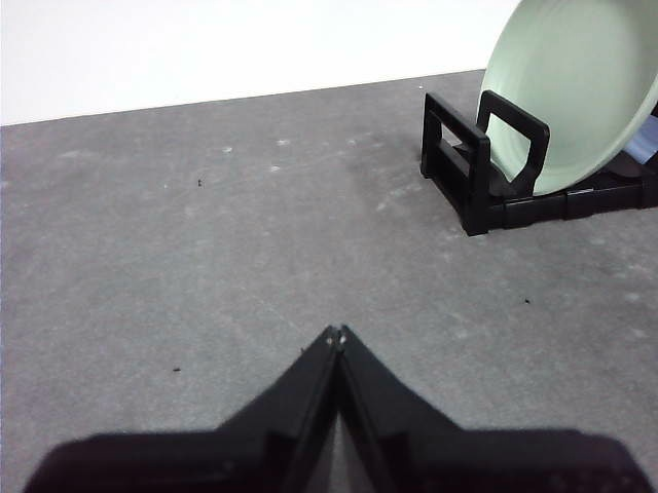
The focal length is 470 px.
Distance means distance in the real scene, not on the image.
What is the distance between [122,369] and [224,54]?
53.0 cm

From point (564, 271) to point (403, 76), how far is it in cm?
50.1

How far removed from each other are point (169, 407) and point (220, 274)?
0.11 metres

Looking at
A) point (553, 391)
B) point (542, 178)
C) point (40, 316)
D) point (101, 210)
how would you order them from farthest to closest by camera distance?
point (101, 210) → point (542, 178) → point (40, 316) → point (553, 391)

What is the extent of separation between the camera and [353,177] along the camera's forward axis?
0.45m

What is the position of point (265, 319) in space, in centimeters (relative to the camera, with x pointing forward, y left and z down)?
(29.4, 4.5, 4.6)

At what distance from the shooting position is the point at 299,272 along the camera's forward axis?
1.089 ft

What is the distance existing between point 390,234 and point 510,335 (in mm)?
126

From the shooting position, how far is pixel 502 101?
38.9cm

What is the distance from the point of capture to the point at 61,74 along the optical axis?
642 mm

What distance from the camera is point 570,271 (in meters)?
0.31

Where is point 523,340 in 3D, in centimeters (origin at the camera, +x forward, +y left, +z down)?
(26.7, -10.6, 5.3)

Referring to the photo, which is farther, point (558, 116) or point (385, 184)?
point (385, 184)

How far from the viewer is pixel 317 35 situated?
676 mm

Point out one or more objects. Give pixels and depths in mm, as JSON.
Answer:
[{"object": "green plate", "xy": [571, 92], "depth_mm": 373}]

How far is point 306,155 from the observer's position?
49.6 centimetres

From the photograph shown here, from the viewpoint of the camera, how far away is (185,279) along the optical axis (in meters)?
0.33

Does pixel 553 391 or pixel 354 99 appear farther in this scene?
pixel 354 99
